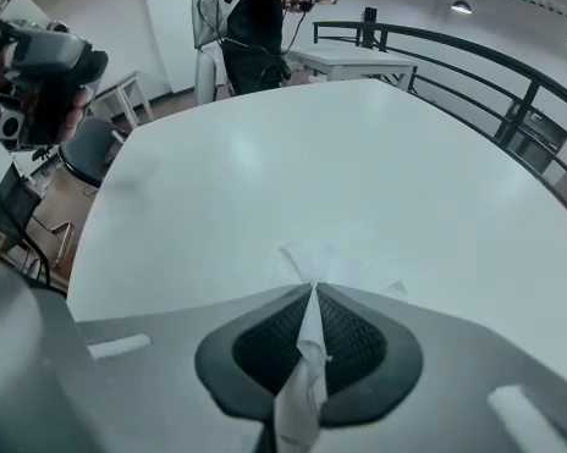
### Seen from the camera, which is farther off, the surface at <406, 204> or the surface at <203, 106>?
surface at <203, 106>

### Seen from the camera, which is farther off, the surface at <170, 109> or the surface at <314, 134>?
surface at <170, 109>

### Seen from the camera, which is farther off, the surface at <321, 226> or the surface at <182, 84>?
surface at <182, 84>

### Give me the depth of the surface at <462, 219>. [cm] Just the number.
12

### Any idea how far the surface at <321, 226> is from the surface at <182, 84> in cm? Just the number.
429

